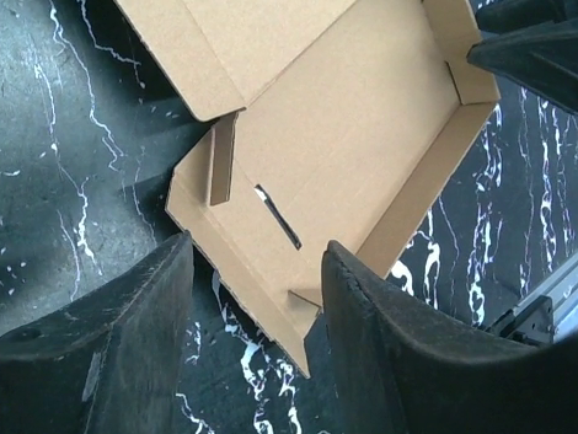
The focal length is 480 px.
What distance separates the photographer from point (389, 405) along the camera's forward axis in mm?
72

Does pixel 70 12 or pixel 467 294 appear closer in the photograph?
pixel 70 12

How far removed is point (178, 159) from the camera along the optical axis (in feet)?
0.742

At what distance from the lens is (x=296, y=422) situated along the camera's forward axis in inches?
11.87

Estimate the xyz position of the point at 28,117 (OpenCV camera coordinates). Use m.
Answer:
(-0.101, -0.039, 0.179)

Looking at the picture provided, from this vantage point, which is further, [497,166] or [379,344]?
[497,166]

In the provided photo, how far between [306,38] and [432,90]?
0.160 meters

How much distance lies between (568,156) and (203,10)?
0.508m

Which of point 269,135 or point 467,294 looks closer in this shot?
point 269,135

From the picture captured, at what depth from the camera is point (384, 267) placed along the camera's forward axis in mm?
297

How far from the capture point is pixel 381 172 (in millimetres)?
327

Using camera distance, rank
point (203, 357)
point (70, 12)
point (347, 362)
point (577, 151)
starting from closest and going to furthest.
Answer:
point (347, 362), point (70, 12), point (203, 357), point (577, 151)

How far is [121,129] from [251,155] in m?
0.072

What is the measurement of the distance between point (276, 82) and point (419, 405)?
0.221m

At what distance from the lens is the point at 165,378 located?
111 mm

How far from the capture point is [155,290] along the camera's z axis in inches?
3.93

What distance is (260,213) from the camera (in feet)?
0.853

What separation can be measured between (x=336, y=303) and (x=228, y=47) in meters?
0.129

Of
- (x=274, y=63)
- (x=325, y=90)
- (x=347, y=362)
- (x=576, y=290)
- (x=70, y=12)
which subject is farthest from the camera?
(x=576, y=290)

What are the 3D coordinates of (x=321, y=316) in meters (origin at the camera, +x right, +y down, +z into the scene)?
(0.020, 0.062, 0.306)

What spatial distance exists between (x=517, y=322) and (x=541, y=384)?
20.12 inches

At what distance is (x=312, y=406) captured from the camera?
0.310m

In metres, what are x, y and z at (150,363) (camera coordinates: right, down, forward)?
(-0.028, 0.029, 0.096)
